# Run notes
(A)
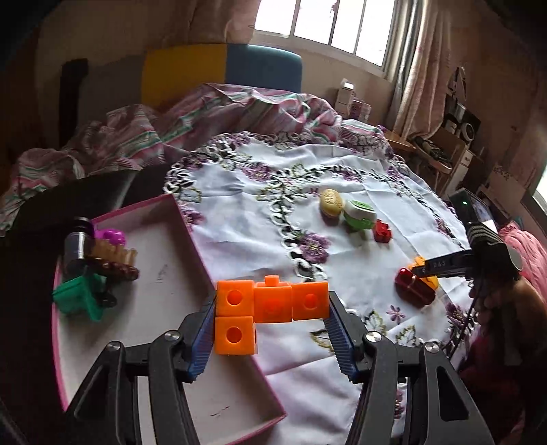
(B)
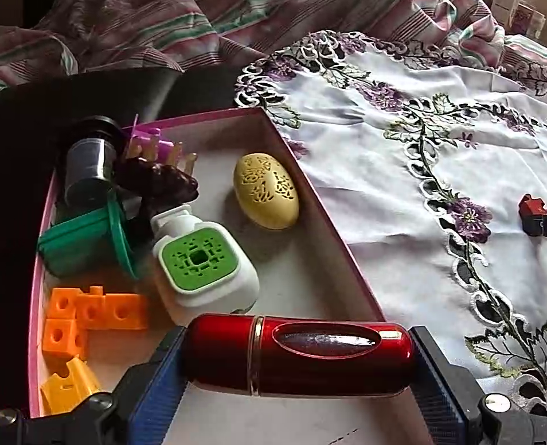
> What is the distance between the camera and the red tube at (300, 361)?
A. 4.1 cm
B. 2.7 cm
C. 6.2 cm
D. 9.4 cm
D
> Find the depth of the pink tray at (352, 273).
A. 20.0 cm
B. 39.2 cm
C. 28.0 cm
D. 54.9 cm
A
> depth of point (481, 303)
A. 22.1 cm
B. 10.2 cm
A
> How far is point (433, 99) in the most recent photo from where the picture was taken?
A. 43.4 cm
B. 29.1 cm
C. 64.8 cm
A
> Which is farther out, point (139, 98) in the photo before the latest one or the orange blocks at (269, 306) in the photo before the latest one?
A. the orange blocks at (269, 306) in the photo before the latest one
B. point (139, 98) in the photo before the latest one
B
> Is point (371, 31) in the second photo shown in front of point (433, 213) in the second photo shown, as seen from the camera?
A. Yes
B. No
B
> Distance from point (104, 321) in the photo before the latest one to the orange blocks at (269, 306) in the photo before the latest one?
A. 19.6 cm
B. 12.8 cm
A
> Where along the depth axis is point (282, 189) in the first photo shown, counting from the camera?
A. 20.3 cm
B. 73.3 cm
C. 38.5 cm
C
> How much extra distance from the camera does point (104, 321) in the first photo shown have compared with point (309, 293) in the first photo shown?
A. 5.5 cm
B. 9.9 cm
A
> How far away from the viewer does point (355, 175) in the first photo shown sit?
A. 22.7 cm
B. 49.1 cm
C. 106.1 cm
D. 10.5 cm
B
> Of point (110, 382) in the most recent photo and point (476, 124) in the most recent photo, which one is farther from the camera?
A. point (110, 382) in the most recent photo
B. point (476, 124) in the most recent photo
B
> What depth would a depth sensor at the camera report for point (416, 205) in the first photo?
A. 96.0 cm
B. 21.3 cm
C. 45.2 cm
C
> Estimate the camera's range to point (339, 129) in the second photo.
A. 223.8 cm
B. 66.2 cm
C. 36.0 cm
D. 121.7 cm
C
